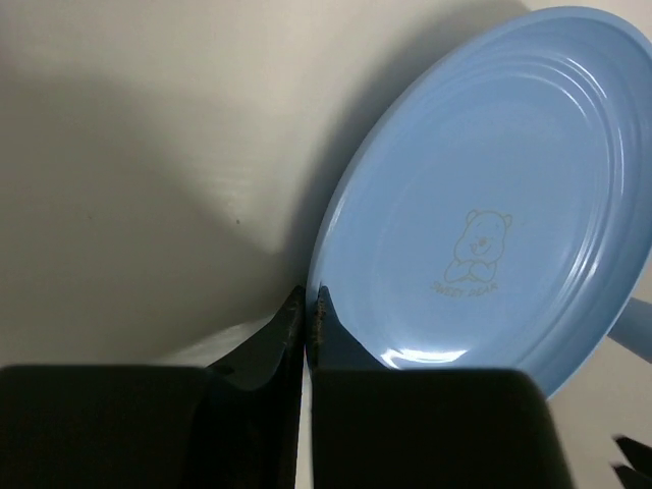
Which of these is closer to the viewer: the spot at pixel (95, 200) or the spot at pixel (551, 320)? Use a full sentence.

Of the spot at pixel (95, 200) and the spot at pixel (551, 320), the camera is closer to the spot at pixel (95, 200).

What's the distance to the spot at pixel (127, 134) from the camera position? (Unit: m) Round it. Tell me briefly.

The depth of the spot at pixel (127, 134) is 0.08m.

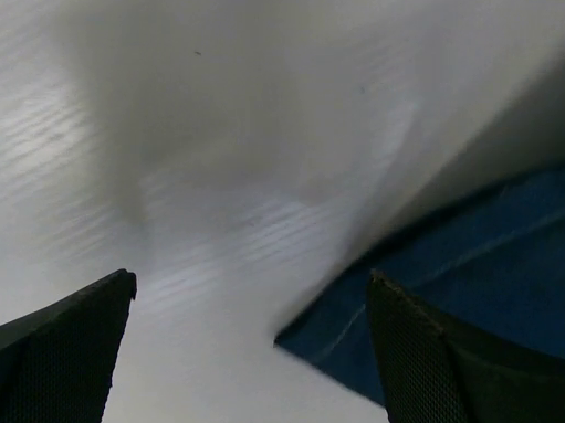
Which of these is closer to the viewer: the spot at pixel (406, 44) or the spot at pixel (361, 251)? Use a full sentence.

Of the spot at pixel (406, 44) and the spot at pixel (361, 251), the camera is closer to the spot at pixel (406, 44).

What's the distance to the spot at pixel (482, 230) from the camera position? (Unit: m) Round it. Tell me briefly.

The depth of the spot at pixel (482, 230) is 0.19m.

